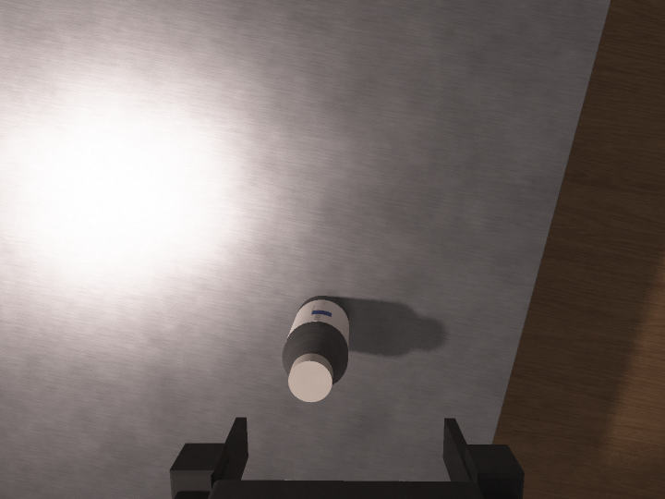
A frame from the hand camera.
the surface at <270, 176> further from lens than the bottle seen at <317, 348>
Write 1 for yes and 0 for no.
1

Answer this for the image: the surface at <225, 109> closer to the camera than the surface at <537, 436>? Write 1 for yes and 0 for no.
1

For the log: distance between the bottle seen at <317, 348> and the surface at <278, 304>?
4.6 in

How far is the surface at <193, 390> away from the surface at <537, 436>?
38.2 in

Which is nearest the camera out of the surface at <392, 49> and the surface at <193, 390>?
The surface at <392, 49>

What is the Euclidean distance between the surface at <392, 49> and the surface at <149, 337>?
13.9 in

